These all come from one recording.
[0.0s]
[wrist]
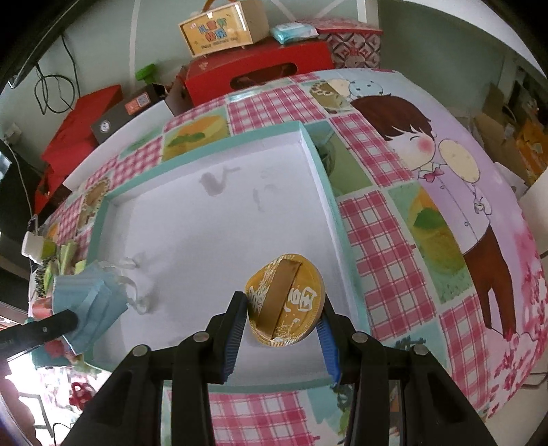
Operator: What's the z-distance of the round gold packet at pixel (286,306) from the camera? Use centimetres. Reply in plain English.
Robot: 10.4 centimeters, roughly.
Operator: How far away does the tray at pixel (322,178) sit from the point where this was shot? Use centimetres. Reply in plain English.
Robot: Around 16.4 centimeters.
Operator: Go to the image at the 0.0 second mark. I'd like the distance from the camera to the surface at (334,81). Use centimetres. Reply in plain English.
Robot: 26.9 centimeters or so.
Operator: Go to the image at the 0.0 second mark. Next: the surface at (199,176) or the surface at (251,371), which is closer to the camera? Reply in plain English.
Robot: It looks like the surface at (251,371) is nearer.
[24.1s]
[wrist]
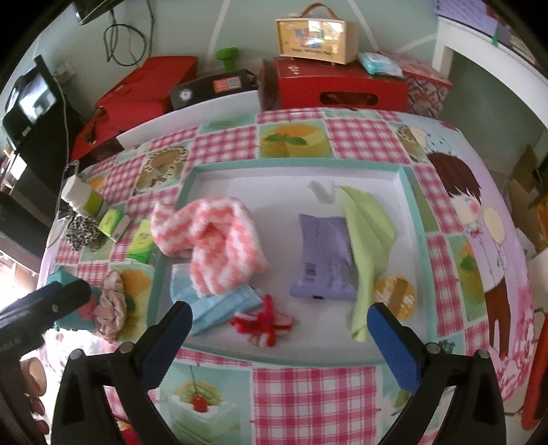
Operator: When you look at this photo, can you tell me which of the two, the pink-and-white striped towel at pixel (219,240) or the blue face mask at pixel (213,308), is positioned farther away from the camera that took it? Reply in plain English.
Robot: The pink-and-white striped towel is more distant.
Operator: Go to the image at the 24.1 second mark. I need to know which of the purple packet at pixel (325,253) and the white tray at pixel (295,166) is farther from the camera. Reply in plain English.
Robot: Farther: the white tray
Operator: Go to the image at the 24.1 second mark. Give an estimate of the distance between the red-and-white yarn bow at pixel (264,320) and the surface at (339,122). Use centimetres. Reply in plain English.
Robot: Somewhere around 34.6 centimeters.
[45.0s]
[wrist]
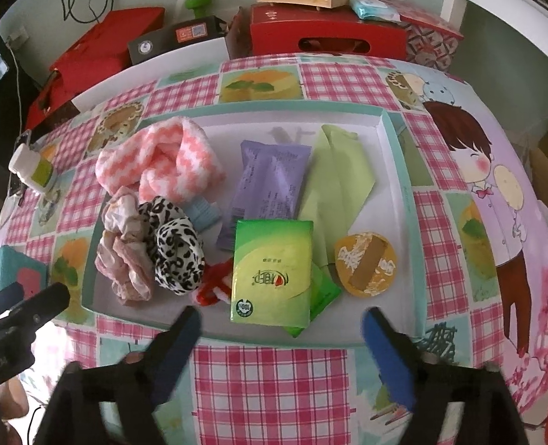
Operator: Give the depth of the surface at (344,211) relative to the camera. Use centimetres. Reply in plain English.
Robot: Looks like 19.9 centimeters.
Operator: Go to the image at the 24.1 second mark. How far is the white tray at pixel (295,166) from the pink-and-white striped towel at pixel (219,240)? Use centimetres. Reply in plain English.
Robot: Estimated: 13.6 centimeters.
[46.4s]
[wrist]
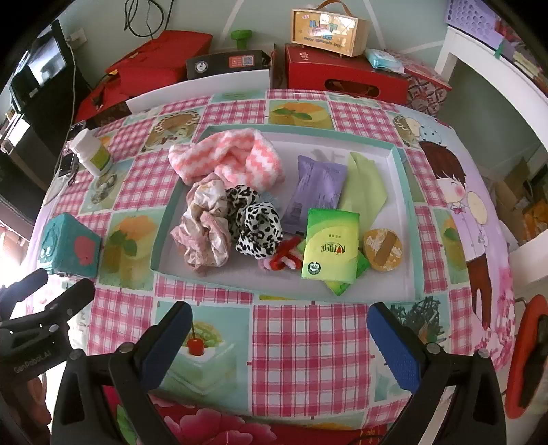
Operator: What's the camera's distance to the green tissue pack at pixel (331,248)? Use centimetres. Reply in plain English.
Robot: It's 17.4 centimeters away.
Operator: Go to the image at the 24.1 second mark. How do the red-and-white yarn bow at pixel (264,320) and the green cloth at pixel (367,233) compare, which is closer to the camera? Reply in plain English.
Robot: It looks like the red-and-white yarn bow is nearer.
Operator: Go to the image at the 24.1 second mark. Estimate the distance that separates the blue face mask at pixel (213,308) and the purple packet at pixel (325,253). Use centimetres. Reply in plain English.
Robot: Straight line: 12.3 centimeters.
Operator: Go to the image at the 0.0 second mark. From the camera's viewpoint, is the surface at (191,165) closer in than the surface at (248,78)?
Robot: Yes
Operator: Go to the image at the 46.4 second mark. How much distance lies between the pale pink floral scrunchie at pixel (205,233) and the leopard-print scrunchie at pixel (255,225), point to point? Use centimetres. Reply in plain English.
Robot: Around 5.0 centimeters.
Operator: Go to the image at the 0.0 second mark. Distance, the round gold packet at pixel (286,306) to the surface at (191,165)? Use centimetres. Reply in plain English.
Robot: Just about 20.3 centimeters.
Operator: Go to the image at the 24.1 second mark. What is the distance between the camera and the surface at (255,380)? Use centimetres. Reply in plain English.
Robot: The depth is 17.5 centimeters.
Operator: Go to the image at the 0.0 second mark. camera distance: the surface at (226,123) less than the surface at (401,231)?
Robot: No
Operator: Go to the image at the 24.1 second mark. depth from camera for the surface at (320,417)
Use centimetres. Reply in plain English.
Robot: Estimated at 14.9 centimeters.
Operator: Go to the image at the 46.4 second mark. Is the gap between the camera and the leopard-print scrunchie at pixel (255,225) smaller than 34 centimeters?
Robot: Yes
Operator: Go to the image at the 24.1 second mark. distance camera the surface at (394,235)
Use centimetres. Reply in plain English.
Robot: Close to 22.2 centimeters.
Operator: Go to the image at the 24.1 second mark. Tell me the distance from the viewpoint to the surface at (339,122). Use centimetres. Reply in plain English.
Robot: I'd say 32.6 centimeters.
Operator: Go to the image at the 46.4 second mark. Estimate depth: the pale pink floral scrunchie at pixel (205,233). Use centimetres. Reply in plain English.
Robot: Around 19.1 centimeters.
